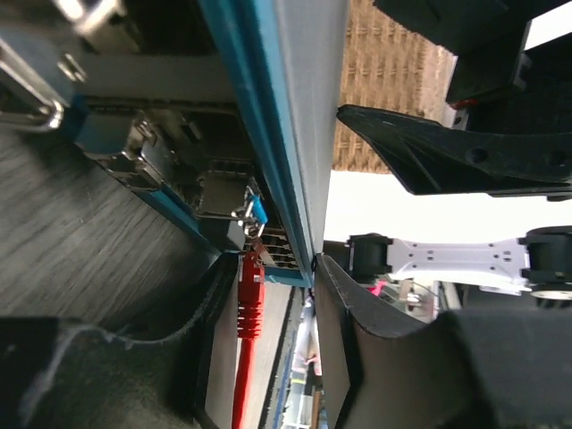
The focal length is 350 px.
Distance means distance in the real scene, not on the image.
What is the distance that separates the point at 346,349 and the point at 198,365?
0.032 metres

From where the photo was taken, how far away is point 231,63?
0.123 feet

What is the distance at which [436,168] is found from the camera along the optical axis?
0.219 m

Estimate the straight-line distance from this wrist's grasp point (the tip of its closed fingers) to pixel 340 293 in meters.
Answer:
0.055

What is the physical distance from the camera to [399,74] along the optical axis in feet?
1.342

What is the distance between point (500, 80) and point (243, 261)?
194mm

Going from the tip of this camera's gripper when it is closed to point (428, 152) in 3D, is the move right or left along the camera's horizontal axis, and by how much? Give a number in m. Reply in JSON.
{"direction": "right", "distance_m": 0.088}

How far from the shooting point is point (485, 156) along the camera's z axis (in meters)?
0.180

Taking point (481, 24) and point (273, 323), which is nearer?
point (481, 24)

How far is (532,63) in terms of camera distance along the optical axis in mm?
209

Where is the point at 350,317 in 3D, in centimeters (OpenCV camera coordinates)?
(1.5, 2.3, 8.1)

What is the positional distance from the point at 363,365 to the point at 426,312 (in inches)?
49.32

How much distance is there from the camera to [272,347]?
343mm

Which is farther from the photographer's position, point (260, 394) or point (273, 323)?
point (273, 323)

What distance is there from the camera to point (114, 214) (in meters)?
0.082

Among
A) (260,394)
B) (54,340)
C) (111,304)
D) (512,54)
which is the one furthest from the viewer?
(260,394)

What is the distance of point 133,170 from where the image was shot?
0.057 meters

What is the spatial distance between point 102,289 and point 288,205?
0.047 meters

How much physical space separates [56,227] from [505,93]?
0.799 feet

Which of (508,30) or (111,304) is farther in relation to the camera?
(508,30)

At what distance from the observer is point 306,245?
10.8cm

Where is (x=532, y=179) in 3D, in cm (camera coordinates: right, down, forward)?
(11.6, -1.8, 16.4)

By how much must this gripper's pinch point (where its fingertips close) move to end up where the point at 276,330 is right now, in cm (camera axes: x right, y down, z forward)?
(-0.7, 10.1, 21.7)

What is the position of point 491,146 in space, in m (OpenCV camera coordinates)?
(0.104, -0.036, 0.177)

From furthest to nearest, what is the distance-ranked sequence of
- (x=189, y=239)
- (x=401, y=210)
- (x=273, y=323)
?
(x=401, y=210) → (x=273, y=323) → (x=189, y=239)

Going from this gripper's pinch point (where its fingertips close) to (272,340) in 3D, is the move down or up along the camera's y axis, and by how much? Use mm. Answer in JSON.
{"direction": "down", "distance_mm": 101}
